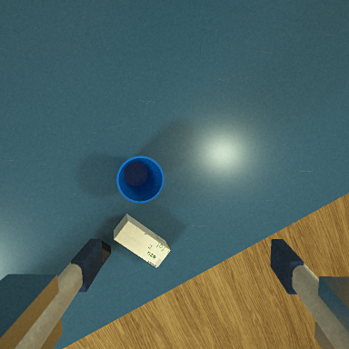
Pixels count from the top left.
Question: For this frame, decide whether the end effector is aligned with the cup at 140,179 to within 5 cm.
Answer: no

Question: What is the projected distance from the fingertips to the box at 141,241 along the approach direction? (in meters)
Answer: 0.302 m

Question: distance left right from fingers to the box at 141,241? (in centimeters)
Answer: 7.2 cm to the left

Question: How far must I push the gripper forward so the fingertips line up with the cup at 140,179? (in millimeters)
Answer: 354 mm

